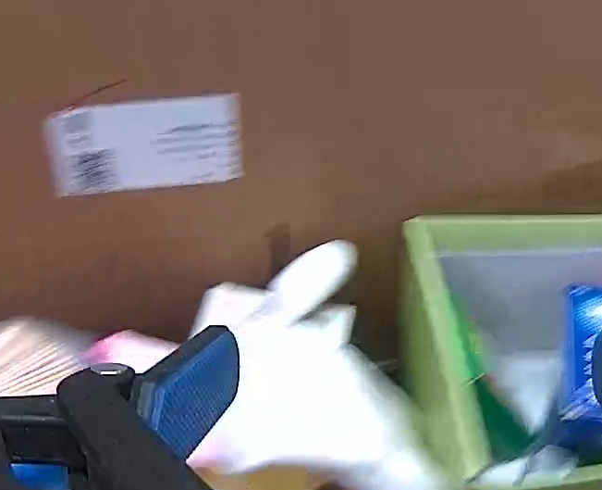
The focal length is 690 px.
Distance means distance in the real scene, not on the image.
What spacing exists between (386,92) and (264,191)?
0.222ft

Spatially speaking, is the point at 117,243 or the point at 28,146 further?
the point at 117,243

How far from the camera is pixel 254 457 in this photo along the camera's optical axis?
21.7 centimetres

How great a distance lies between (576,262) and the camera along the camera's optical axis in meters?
0.317

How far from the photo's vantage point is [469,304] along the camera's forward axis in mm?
329

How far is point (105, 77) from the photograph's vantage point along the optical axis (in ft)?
0.864

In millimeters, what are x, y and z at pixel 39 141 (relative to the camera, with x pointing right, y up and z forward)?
(-111, 40, 273)

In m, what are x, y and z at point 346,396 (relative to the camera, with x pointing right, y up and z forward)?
(0.014, -0.051, 0.229)

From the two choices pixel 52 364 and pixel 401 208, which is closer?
pixel 52 364

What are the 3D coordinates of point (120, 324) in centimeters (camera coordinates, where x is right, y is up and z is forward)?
(-8.8, -3.9, 32.6)

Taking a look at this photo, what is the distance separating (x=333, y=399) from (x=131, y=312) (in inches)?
5.29

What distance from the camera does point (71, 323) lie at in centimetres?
32.3

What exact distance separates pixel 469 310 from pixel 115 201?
0.573ft

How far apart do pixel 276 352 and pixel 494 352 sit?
140 millimetres

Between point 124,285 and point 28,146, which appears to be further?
point 124,285

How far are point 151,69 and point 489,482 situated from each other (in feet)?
0.637

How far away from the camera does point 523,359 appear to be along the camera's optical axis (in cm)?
34.4

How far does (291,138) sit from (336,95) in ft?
0.085

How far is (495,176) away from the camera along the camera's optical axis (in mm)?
311

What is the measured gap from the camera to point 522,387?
32.6cm

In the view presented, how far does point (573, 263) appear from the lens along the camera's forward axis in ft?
1.041
